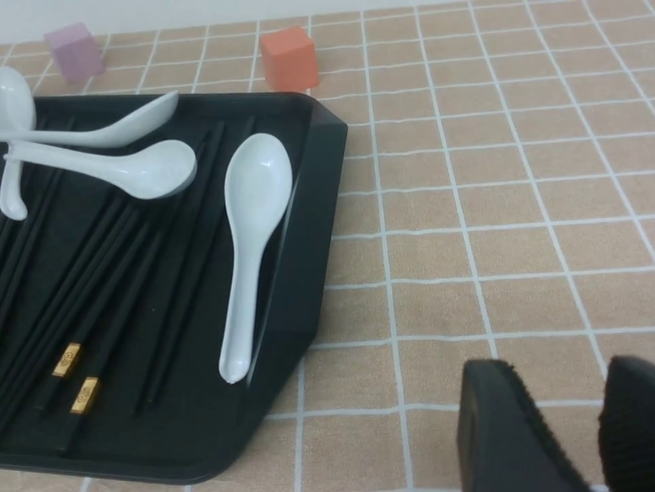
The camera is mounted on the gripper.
Question: distance from the spot at pixel 497,340 to the spot at pixel 127,144 (cm)?
Answer: 30.2 centimetres

Question: Camera-to-spot at pixel 289,160 range (cm)?
Answer: 43.6 centimetres

Question: Estimate the real-world distance between the spot at pixel 641,262 and the spot at pixel 335,357. (Unit: cm)
Answer: 17.3 centimetres

Question: I'd like the distance from the camera to the spot at pixel 278,387. (Unit: cm)
Answer: 29.0 centimetres

Question: When you look at this photo, can you tell me which of the two, the spot at pixel 46,283 or the spot at pixel 127,144, is positioned farther away from the camera that took it?
Answer: The spot at pixel 127,144

Question: What is the Euclidean distance between the spot at pixel 278,387 and the spot at pixel 289,160 (cm)?
Answer: 19.4 centimetres

Question: I want to know how far the spot at pixel 497,340 is from the camera. (Unit: cm)
Answer: 31.7 centimetres

Question: how far away is the spot at pixel 641,262 from the camera in this shot
(Unit: cm)
Answer: 34.1 centimetres

